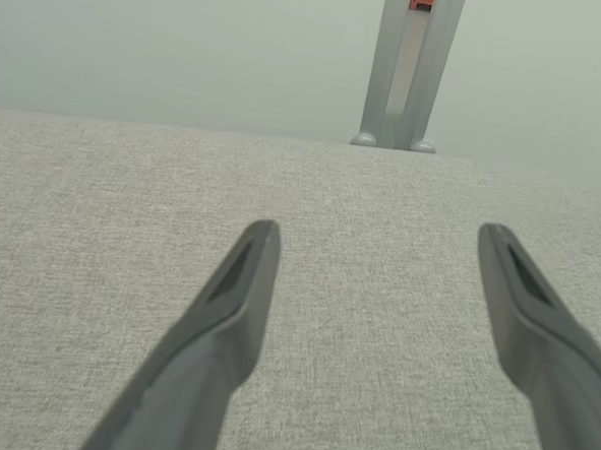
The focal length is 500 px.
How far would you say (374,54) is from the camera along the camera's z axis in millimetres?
632

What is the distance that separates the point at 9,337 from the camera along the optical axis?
0.207m

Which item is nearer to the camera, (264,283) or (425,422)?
(264,283)

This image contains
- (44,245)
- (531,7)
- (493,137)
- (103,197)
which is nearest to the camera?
(44,245)

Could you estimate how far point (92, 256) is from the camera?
0.813ft

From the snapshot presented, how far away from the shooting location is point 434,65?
638mm

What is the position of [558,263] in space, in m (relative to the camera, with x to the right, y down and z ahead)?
(0.156, 0.023, 0.282)

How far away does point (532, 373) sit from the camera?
73 mm

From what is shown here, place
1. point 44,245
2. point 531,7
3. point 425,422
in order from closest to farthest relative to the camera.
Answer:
point 425,422 → point 44,245 → point 531,7

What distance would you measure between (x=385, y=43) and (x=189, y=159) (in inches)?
15.41

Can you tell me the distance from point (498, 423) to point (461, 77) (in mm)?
554

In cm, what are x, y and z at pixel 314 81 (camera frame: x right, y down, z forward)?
(2.0, -19.1, 65.0)

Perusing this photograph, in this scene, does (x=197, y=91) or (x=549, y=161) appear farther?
(x=549, y=161)

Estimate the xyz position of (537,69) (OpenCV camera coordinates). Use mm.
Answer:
(329, -218, 645)

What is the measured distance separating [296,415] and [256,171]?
183 mm

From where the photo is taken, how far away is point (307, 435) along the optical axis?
185 millimetres

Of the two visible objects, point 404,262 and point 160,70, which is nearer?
point 404,262

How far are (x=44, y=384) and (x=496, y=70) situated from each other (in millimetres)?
640

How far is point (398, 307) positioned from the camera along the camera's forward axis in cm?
23.9

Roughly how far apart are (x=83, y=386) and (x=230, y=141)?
224mm

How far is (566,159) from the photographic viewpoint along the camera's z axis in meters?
0.740

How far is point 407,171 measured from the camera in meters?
0.366
